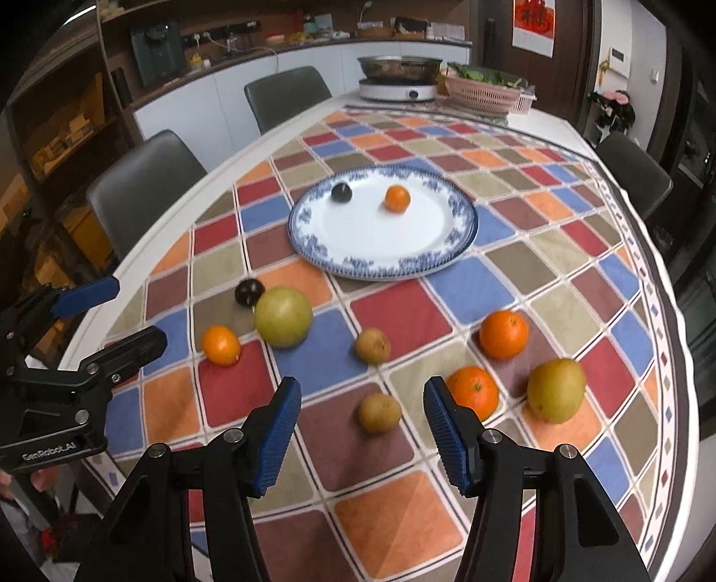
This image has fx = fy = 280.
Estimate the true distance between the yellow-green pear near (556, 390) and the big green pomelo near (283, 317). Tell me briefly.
approx 0.203 m
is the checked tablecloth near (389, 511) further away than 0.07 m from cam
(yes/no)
yes
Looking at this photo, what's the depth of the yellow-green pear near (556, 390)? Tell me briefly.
0.146 m from the camera.
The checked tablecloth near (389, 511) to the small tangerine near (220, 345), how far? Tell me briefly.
That's roughly 0.180 m.
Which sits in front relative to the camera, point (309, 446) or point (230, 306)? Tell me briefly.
Looks like point (309, 446).
